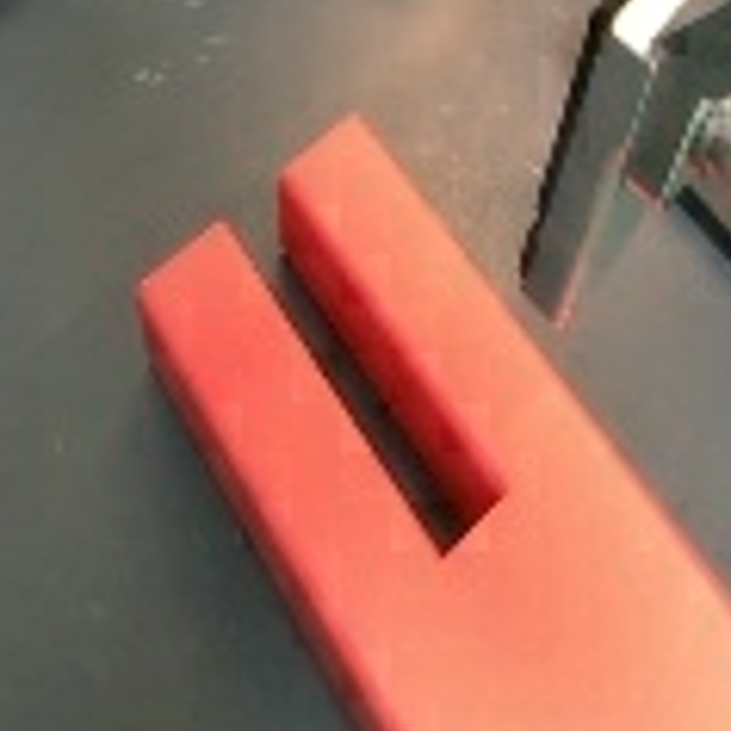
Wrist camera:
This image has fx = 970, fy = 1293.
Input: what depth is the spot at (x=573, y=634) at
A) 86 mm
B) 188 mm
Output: B
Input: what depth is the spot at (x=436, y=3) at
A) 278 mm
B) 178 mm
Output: A
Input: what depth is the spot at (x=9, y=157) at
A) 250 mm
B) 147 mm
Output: A
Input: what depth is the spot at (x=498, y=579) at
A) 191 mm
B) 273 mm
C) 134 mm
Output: A
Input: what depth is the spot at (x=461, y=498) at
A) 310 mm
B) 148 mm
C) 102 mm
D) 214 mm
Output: D
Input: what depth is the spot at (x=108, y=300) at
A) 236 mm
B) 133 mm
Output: A
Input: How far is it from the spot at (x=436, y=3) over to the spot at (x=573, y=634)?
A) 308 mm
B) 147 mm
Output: B
